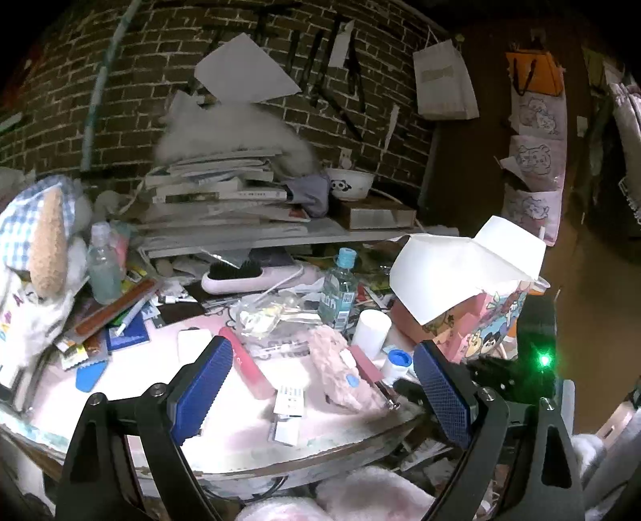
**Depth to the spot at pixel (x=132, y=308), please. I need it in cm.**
25

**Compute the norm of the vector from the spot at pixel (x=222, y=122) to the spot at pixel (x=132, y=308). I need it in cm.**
41

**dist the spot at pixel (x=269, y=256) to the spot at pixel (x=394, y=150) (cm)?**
65

